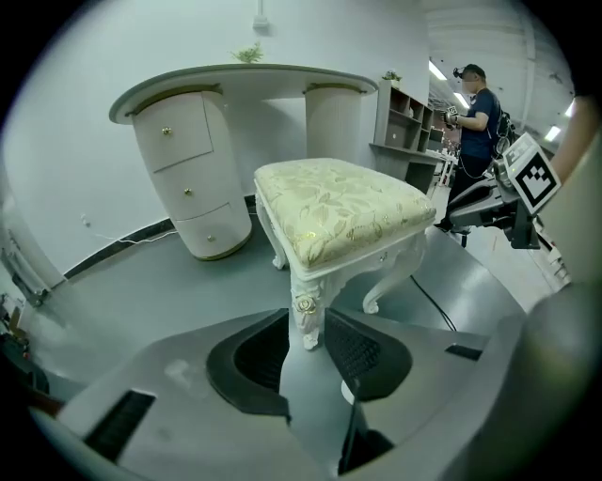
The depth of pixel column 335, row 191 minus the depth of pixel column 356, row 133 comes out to -38.8 centimetres.
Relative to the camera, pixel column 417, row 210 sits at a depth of 15.7 centimetres.
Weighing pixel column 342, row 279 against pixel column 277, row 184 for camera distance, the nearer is pixel column 342, row 279.
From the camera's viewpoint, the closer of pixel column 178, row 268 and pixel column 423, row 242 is pixel column 423, row 242.
